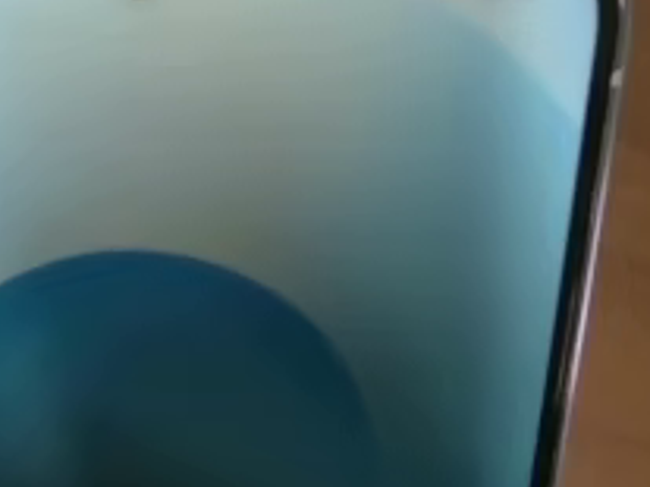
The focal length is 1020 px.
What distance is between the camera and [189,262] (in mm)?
78

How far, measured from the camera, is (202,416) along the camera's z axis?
8.1 cm

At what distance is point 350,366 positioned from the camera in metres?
0.082

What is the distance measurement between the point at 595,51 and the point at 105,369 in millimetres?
43

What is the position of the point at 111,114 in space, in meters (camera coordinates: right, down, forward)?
(-0.016, -0.010, 0.075)

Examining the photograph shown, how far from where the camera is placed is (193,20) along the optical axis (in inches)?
2.93

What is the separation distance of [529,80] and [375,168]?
0.041 ft

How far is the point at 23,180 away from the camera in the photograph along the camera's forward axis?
0.074 metres

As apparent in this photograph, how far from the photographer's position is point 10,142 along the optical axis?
2.89 inches

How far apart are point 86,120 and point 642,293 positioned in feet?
1.143

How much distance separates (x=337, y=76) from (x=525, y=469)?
1.41 inches

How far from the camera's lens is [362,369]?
82mm

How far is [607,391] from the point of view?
39.2 centimetres

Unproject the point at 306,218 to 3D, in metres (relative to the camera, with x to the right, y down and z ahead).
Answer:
(-0.002, -0.002, 0.079)

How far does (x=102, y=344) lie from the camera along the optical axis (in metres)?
0.078

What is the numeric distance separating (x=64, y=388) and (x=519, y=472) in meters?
0.038

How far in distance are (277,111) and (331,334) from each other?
0.059 feet

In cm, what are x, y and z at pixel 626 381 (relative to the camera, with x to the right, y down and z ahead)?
(10.8, 5.2, 39.8)
